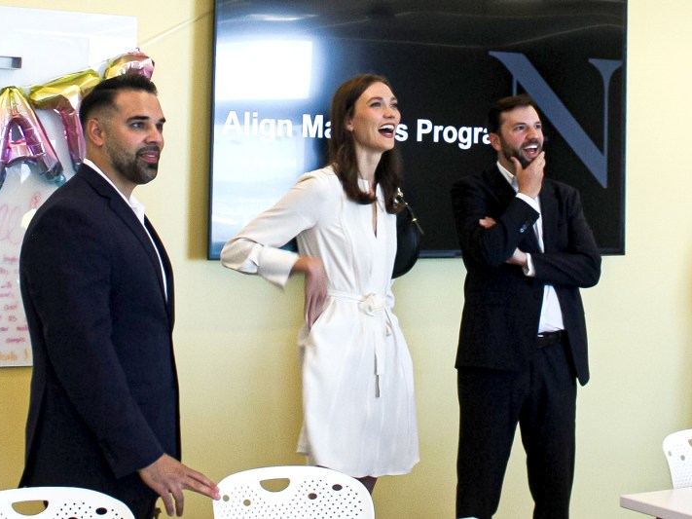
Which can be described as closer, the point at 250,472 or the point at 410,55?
the point at 250,472

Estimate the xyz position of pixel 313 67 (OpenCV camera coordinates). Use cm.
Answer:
(-13, -76, 379)

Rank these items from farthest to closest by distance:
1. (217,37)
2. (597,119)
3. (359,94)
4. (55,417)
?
(597,119)
(217,37)
(359,94)
(55,417)

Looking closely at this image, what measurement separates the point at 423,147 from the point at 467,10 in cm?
62

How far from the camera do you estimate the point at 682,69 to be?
4614 mm

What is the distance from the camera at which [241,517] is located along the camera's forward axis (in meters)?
2.22

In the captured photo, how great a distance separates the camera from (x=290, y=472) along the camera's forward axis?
7.55ft

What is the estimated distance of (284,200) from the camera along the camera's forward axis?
9.24 ft

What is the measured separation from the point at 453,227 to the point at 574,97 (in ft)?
2.78

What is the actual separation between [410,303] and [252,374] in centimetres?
76

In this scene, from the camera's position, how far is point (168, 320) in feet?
7.78

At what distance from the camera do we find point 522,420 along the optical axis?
3.17 m

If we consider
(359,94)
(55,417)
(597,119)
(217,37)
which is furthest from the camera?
(597,119)

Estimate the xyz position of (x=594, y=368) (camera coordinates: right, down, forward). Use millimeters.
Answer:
(1156, 508, 4464)

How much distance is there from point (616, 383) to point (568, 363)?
1472mm

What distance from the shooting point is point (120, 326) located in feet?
7.33

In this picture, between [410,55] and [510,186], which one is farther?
[410,55]

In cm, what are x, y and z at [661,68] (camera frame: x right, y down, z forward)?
(150, -91, 457)

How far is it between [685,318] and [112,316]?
10.7 ft

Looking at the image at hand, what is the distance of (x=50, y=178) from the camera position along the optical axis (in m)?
3.43

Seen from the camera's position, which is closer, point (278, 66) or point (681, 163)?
point (278, 66)

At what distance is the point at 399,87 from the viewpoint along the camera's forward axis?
13.0 ft

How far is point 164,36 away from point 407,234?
1.31 metres
